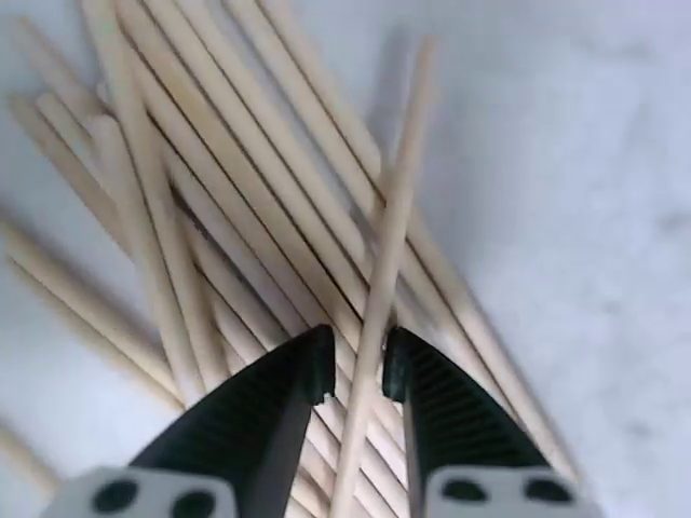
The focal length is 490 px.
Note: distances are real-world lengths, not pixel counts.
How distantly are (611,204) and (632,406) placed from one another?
6.5cm

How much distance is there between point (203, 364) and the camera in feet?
0.41

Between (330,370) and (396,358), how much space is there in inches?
0.80

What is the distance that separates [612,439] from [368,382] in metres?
0.08

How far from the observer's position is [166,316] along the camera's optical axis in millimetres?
121

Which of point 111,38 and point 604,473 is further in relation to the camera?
point 604,473

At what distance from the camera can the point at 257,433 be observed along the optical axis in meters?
0.09

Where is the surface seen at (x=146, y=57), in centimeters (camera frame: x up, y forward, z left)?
(4.4, 10.7, 4.6)

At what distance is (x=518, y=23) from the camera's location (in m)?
0.11

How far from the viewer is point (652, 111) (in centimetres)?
12.3

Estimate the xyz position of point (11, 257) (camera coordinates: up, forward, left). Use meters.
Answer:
(0.000, 0.116, 0.082)

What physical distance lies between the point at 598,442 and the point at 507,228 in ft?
0.25

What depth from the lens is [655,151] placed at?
0.415ft

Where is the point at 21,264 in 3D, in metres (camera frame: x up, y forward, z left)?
(-0.001, 0.117, 0.081)

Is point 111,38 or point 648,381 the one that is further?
point 648,381

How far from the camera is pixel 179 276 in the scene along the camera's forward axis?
11.9cm

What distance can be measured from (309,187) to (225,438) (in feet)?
0.20

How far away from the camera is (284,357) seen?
114 mm

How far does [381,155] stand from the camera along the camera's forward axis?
11.9cm

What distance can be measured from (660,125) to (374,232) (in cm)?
7.8
